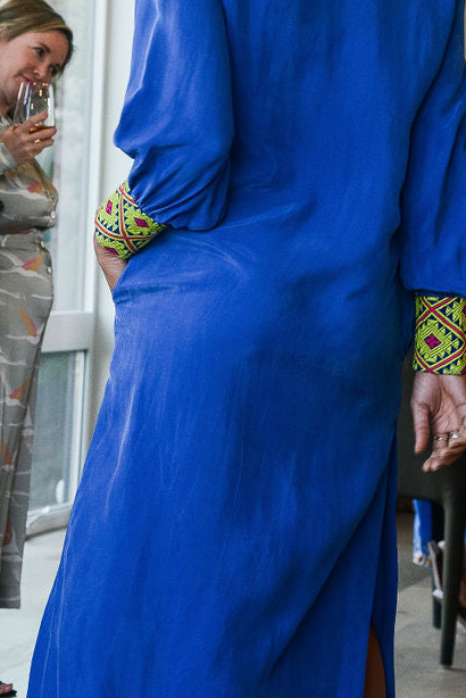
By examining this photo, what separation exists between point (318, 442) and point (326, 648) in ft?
0.90

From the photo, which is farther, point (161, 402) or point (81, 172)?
point (81, 172)

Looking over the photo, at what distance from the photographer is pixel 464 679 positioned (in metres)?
4.55

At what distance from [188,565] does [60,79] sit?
192 inches

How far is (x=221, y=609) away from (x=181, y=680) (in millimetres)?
100

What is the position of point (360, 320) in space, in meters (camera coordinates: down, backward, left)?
(-0.04, -2.32, -0.16)

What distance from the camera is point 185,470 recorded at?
2.29 metres

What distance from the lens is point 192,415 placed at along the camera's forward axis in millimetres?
2287

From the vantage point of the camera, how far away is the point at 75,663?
7.62ft

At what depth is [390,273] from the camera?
2367mm

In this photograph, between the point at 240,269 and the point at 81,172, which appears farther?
the point at 81,172

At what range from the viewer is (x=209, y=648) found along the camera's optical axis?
7.48ft

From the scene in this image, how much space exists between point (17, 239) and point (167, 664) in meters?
1.87

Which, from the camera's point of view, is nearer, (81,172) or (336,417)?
(336,417)

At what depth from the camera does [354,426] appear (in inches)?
92.6

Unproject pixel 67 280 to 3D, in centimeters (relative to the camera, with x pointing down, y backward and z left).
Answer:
(-27, -718, 64)

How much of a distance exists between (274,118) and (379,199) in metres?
0.16

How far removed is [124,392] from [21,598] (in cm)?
243

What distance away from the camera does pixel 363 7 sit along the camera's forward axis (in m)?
2.29

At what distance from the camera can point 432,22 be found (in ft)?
7.63

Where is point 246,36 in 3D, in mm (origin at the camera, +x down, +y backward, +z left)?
(-381, -2258, -16)
